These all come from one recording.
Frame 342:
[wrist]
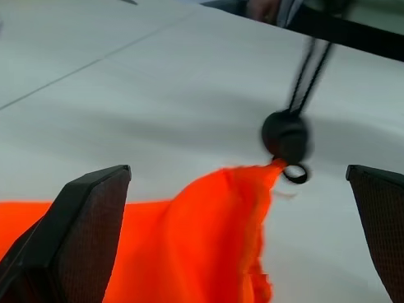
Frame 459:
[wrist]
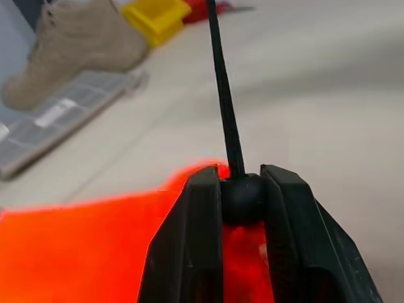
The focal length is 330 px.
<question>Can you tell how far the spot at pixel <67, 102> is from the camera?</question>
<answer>I'd say 43.1 centimetres.</answer>
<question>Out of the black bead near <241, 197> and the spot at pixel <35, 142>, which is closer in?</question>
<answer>The black bead near <241, 197> is closer to the camera.</answer>
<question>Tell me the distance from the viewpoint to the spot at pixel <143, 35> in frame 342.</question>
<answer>Looks like 42.4 centimetres.</answer>
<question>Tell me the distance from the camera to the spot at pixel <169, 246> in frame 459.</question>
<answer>Roughly 6.7 centimetres from the viewpoint.</answer>
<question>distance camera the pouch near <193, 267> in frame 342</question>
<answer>That's 12.6 centimetres.</answer>
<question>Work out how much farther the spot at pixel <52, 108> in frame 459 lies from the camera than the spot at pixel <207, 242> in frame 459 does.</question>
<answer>Depth difference is 36.4 centimetres.</answer>
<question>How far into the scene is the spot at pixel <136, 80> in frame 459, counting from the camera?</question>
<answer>It's about 45.2 centimetres away.</answer>
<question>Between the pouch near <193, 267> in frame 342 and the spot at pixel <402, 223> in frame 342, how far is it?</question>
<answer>They're about 7.7 centimetres apart.</answer>
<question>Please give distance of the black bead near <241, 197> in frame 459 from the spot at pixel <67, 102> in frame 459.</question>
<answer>roughly 39.9 centimetres</answer>
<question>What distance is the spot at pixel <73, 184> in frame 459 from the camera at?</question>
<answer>28.6 centimetres from the camera.</answer>
